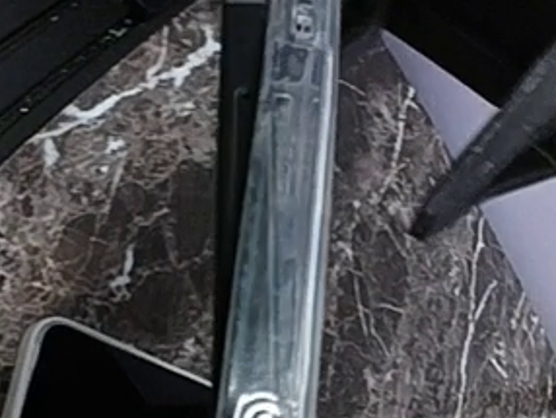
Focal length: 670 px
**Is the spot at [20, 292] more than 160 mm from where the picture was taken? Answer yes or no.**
yes

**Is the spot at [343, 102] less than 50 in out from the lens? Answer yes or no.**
yes

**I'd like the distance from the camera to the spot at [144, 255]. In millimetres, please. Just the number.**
346

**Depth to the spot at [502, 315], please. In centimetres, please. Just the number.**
67.0

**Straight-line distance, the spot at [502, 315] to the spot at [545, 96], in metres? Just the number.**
0.569

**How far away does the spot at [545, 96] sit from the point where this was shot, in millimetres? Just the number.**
147

